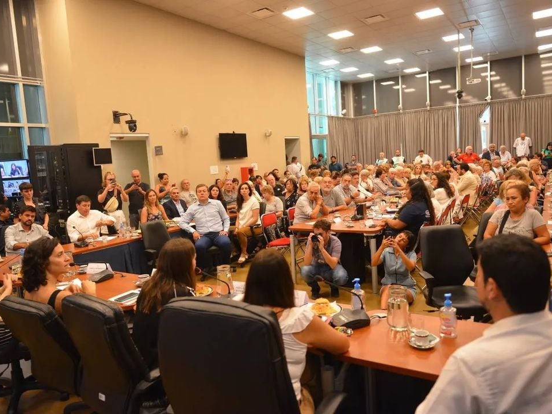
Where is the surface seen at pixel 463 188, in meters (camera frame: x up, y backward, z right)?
(0.37, -8.40, 3.70)

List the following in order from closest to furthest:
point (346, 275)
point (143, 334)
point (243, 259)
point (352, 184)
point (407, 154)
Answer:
point (143, 334)
point (346, 275)
point (243, 259)
point (352, 184)
point (407, 154)

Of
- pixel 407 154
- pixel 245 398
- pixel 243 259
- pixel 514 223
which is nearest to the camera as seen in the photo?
pixel 245 398

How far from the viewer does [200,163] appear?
9.67 m

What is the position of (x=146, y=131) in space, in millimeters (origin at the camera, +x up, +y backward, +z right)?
(1525, -8410, -2617)

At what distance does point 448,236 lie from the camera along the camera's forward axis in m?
3.60

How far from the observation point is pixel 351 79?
17249 mm

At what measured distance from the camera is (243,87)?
1083 centimetres

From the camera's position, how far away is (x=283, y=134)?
488 inches

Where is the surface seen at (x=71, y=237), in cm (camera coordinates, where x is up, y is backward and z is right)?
(-39, -533, -263)

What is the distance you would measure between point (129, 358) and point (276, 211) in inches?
202

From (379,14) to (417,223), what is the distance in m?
6.59

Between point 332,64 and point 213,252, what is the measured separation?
10356 millimetres

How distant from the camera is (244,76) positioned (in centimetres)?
1084

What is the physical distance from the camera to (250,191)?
7.01 m

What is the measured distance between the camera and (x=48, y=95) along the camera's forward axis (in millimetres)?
7514

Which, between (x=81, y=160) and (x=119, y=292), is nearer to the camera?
(x=119, y=292)

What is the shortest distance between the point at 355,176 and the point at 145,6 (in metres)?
5.39

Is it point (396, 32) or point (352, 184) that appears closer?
point (352, 184)

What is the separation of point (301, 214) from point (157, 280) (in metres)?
3.75

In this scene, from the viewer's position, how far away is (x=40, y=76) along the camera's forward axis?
749cm

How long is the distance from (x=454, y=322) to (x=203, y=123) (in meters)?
8.39

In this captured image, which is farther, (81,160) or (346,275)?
(81,160)
